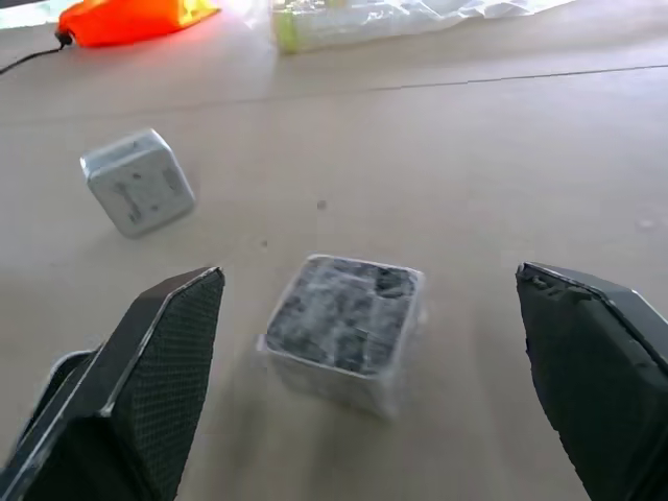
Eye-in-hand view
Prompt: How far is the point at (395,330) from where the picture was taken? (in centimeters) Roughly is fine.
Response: 12 cm

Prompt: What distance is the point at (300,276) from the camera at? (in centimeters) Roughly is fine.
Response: 14 cm

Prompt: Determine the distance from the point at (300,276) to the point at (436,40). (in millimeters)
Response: 277 mm

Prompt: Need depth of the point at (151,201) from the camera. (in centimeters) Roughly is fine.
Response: 21 cm

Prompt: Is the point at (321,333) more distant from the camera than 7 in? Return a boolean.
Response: false

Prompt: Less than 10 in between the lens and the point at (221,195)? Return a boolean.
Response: true

